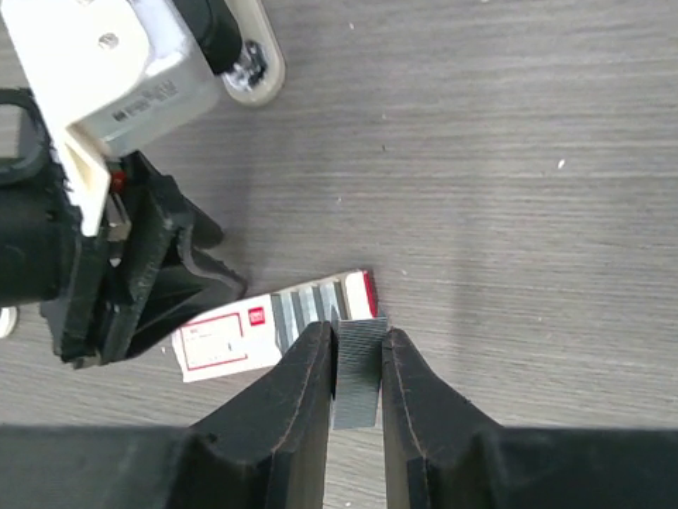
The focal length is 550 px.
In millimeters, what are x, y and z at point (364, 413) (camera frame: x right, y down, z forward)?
(7, 42, 145)

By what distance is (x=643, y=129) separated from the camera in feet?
0.787

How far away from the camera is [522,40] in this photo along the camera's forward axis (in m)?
0.263

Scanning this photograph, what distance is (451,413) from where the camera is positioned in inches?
3.32

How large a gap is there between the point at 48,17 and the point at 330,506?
25.4cm

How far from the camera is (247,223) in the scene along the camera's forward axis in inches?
12.60

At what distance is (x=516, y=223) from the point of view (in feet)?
0.854

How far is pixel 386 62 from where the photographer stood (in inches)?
11.44

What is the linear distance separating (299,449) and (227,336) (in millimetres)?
245

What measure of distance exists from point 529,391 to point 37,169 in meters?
0.225

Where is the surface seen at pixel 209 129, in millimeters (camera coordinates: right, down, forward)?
(-76, -74, 333)

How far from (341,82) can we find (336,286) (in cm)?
11.0

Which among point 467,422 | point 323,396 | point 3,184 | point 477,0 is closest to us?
point 467,422

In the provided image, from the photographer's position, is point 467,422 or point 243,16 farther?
point 243,16

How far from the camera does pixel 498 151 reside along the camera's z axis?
0.265 metres

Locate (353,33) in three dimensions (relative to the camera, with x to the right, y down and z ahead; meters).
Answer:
(0.008, -0.118, 0.299)

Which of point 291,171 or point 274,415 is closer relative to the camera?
point 274,415

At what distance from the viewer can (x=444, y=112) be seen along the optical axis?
277mm

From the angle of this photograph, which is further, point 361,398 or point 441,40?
point 441,40

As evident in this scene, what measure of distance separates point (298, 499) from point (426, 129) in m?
0.238

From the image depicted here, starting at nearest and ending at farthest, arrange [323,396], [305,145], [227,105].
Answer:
[323,396] → [305,145] → [227,105]

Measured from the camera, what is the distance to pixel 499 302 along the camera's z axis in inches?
10.31

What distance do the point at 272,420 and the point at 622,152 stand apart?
22.3cm
